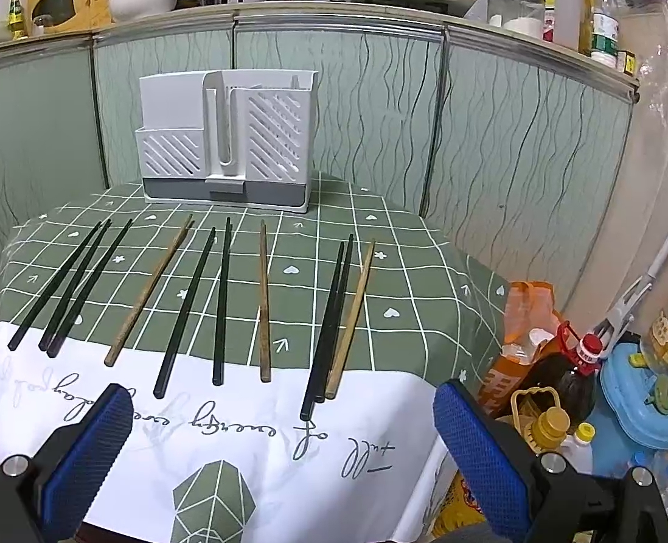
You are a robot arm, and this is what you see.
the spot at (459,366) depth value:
34 centimetres.
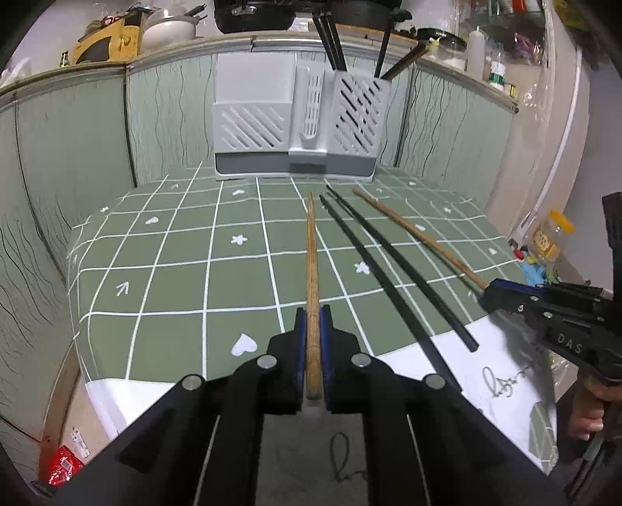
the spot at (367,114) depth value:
29 centimetres.
